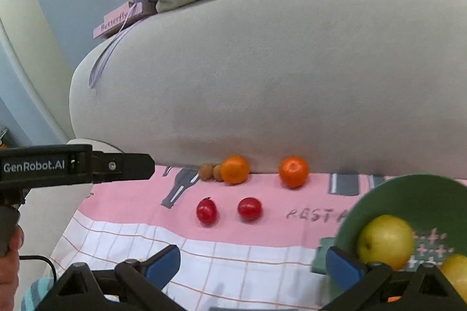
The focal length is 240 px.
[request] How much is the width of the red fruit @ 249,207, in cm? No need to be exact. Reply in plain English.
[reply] Side to side, the width of the red fruit @ 249,207 is about 3 cm.
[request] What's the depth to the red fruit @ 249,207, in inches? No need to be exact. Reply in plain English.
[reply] Seen from the camera, the red fruit @ 249,207 lies at a depth of 12 in.
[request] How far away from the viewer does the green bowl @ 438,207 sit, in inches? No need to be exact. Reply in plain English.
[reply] The camera sees the green bowl @ 438,207 at a depth of 8 in.
